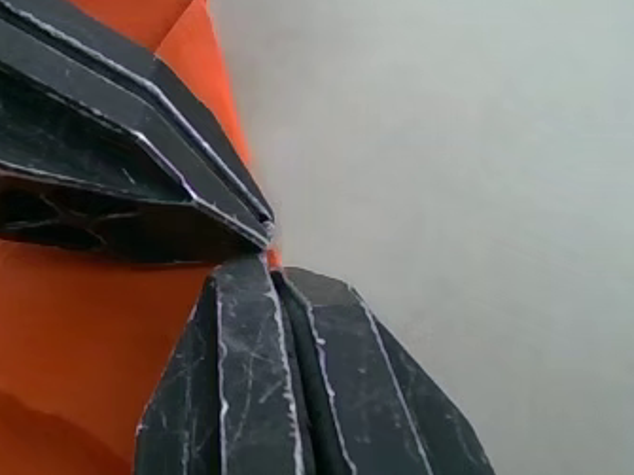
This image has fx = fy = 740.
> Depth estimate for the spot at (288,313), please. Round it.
9 cm.
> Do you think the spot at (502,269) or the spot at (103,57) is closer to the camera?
The spot at (103,57).
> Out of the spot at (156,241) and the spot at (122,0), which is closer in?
The spot at (156,241).
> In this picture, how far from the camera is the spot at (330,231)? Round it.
11 cm.
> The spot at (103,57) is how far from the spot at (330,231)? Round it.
4 cm.
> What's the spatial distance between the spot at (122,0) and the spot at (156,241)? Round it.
5 cm.
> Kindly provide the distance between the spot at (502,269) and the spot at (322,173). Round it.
3 cm.
